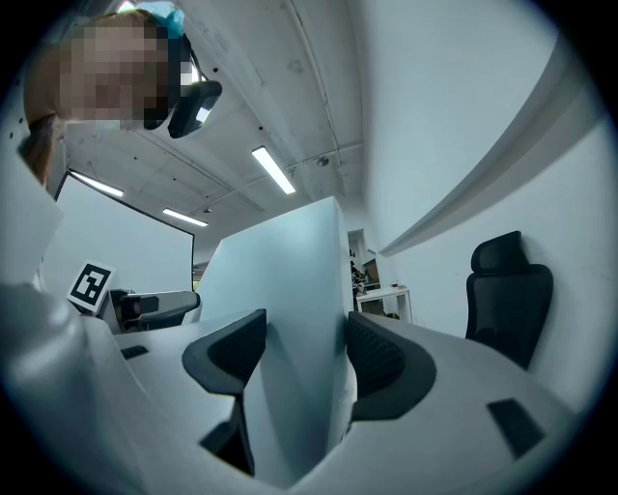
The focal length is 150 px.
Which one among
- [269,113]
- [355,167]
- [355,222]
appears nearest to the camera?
[269,113]

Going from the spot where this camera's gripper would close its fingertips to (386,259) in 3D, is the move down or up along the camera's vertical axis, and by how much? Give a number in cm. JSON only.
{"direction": "down", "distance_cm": 31.5}

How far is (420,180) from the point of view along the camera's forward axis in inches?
43.71

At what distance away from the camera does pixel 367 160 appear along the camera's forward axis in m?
2.35

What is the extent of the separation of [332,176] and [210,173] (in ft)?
8.39

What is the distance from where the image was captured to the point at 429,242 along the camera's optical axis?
1.37 meters

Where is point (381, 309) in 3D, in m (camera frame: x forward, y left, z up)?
(3.076, -1.740, -1.558)

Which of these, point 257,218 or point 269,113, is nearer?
point 269,113

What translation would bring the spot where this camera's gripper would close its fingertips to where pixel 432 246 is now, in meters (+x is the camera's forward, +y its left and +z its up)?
(1.211, -1.362, 0.034)

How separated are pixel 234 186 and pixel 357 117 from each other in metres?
2.81

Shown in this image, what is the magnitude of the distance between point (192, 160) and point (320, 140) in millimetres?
2308

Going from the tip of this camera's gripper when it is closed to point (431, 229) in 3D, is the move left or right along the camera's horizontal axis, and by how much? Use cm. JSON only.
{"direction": "right", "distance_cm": 131.6}

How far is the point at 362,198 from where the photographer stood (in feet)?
10.86

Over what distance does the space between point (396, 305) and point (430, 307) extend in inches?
61.47

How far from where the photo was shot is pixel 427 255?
57.49 inches

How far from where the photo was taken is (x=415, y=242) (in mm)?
1728

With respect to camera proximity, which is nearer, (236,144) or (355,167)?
(236,144)

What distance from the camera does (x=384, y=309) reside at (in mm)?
3146

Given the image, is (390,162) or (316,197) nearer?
(390,162)

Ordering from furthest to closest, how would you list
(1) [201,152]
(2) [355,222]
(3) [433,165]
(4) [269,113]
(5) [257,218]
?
(5) [257,218], (2) [355,222], (1) [201,152], (4) [269,113], (3) [433,165]

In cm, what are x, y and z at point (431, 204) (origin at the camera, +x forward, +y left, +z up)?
(104.2, -108.5, 35.3)

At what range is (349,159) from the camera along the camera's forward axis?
2.45m

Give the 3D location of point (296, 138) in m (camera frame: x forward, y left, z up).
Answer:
(2.014, 0.186, 1.676)

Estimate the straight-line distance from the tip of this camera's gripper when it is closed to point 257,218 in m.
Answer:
4.30

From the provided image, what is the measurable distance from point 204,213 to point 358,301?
4.45 m

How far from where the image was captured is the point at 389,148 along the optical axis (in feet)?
5.05

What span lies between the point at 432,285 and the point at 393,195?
1.33 m
